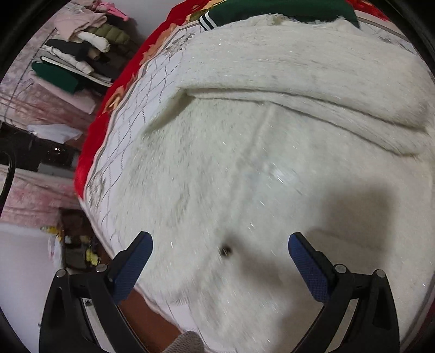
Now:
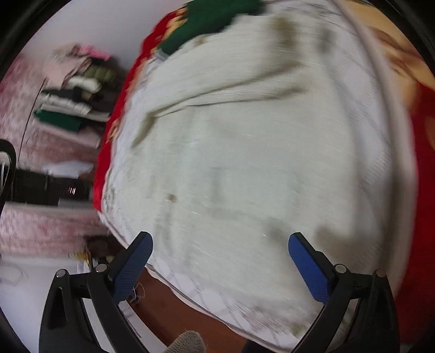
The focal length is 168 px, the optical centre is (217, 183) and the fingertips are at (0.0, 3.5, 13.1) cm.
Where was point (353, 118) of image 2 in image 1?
out of view
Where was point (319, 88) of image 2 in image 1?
[429, 164]
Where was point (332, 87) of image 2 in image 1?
out of view
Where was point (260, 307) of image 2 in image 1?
out of view
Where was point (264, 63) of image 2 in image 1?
[410, 113]
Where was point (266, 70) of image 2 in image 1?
[406, 121]
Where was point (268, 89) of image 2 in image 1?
[398, 142]
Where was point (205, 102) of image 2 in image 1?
[305, 110]
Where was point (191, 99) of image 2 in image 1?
[279, 95]
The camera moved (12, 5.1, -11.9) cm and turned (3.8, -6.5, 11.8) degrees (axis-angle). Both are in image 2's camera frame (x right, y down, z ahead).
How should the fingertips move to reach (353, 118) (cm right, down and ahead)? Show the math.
Match in image 1: out of view, so can't triangulate
Estimated depth: about 13.1 cm
Right of the camera: about 15.1 cm
Down from the camera: about -7.3 cm
From the fingertips = (right, down, depth) - fingertips = (15.1, -7.3, 13.1) - (0.0, 3.5, 13.1) = (15.1, -10.8, 0.0) cm
Would closing now pinch that exact spot? no
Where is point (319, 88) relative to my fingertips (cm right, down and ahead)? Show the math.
Match in image 1: (429, 164)
Lens distortion: too large to triangulate
Estimated depth: about 15.9 cm
Right of the camera: about 13.0 cm
Down from the camera: about -12.1 cm
From the fingertips = (right, down, depth) - fingertips = (13.0, -12.1, 15.9) - (0.0, 3.5, 13.1) = (13.0, -15.6, 2.8) cm
Would closing now pinch that exact spot? no
